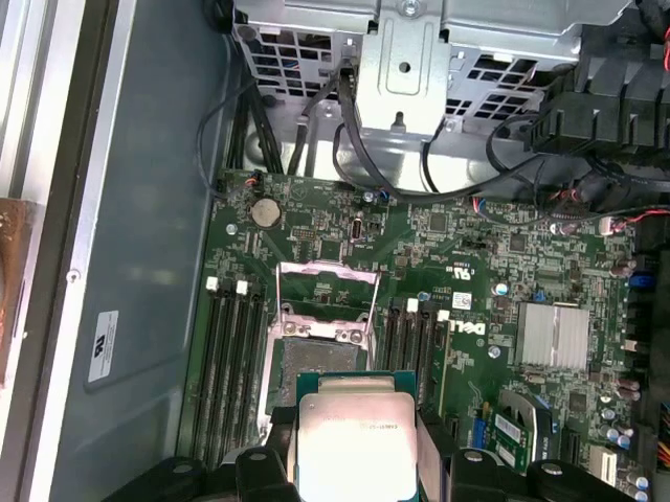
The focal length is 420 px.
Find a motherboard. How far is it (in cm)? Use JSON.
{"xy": [329, 276], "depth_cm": 29.5}
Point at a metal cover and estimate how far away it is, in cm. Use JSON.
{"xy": [357, 438], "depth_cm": 14.5}
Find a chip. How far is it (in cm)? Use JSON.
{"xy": [517, 240], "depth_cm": 29.6}
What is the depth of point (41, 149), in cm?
32.7
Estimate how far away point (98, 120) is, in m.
0.151
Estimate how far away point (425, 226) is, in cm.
29.8
